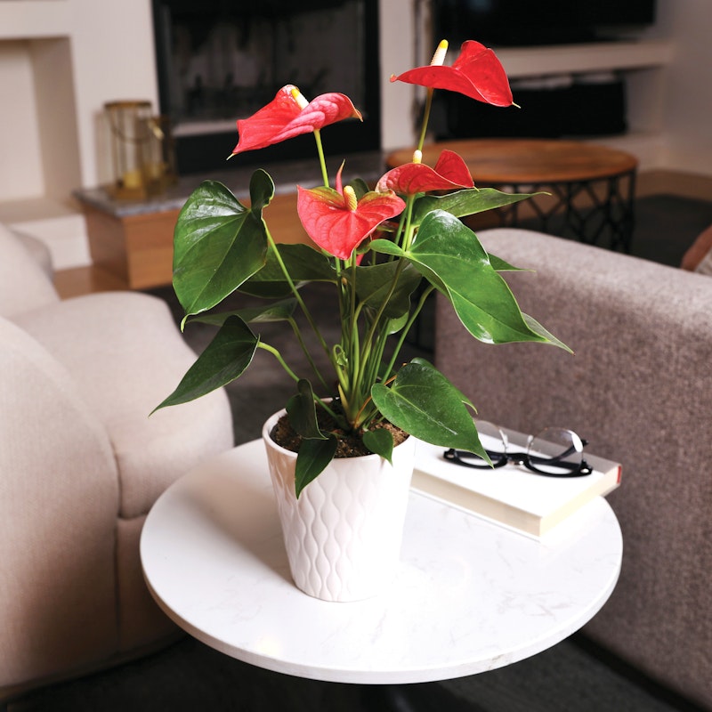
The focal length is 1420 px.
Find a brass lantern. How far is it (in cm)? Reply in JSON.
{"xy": [139, 149], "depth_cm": 338.9}
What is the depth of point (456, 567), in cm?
125.9
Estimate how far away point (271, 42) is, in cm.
381.4
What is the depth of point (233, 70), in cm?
376.4
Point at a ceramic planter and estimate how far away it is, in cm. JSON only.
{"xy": [343, 521], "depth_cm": 117.3}
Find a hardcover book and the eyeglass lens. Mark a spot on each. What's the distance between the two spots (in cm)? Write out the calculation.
Hardcover book: pixel (511, 488), depth ≈ 133.3 cm
Eyeglass lens: pixel (555, 452), depth ≈ 139.7 cm
Gap in the image plane ≈ 5.9 cm
Depth gap = 139.7 - 133.3 = 6.4 cm
Straight-line distance = sqrt(gap in the image plane^2 + depth gap^2) = sqrt(5.9^2 + 6.4^2) = 8.7 cm
